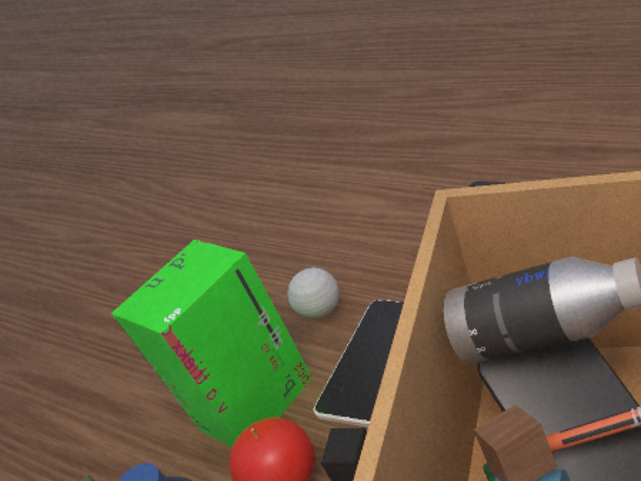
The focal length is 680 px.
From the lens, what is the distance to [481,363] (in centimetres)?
45.1

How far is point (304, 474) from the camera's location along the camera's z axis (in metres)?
0.516

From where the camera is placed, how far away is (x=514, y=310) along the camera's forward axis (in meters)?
0.405

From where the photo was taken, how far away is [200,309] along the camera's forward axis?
525 millimetres

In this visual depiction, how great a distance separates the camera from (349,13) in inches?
54.21

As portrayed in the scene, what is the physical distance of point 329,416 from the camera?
58.1cm

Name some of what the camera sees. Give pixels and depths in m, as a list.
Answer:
- bottle (540, 306): 0.395 m
- pen (617, 423): 0.381 m

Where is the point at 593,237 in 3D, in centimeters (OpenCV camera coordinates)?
(19.7, -0.2, 47.1)

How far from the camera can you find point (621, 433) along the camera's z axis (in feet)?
1.339

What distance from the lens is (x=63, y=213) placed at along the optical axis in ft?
3.530

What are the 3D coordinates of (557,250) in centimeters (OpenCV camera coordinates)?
(17.6, 0.7, 48.8)

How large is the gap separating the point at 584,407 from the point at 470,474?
0.377ft
